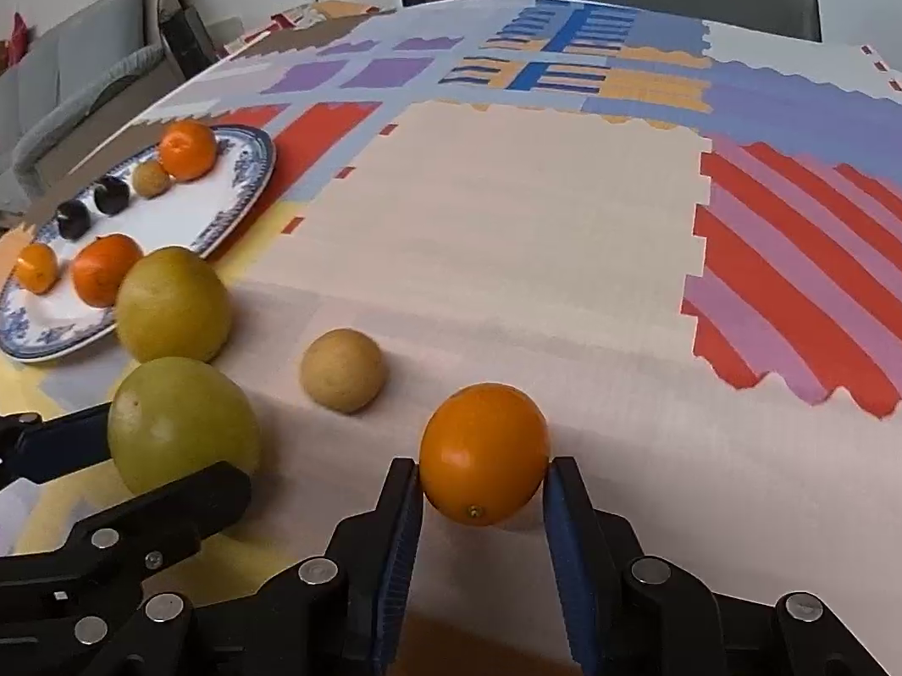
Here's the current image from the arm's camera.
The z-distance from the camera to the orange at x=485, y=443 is 10.8 centimeters.
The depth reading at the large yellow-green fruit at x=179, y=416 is 11.9 centimeters.
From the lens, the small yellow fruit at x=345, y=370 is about 15.5 centimeters away.
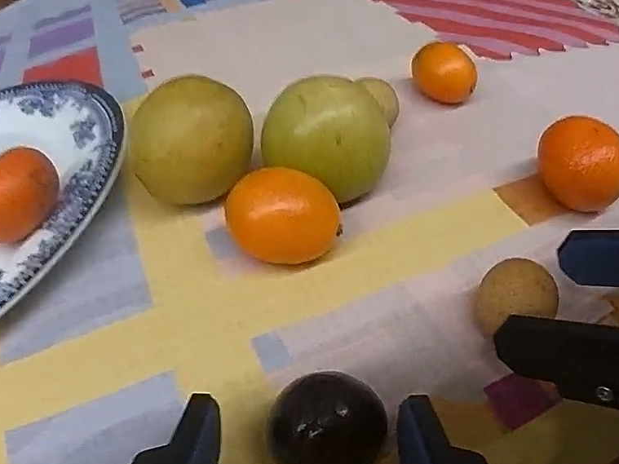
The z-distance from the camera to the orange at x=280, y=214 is 15.5 centimeters.
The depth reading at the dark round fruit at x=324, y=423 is 11.1 centimeters.
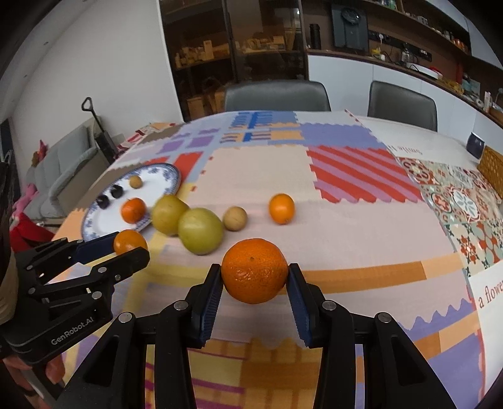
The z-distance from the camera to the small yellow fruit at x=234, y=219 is 21.1 centimeters.
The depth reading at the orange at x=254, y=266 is 10.2 centimeters.
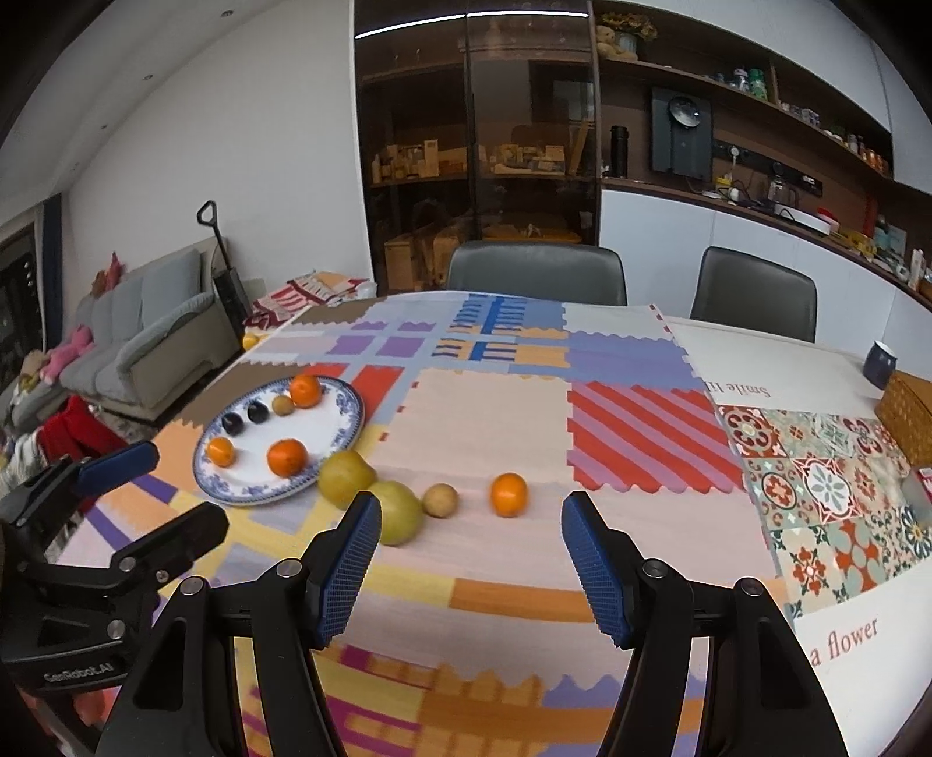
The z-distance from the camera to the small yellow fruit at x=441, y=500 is 27.0 centimeters.
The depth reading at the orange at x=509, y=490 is 26.9 centimeters.
